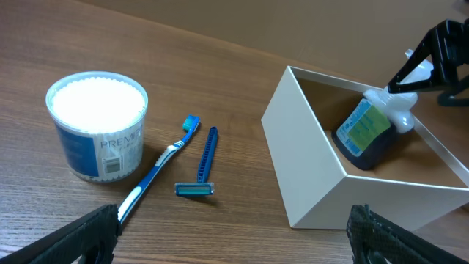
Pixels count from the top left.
If the blue-and-white toothbrush at [193, 120] and the white squeeze tube at [394, 103] traded places, would the white squeeze tube at [394, 103] then be on the left or right of the blue-and-white toothbrush at [193, 120] in the photo?
=> left
Suppose the blue disposable razor at [201, 188] gets towed away from the white squeeze tube at [394, 103]. Which side of the blue disposable razor at [201, 188] is at the front, right or left?
=> left
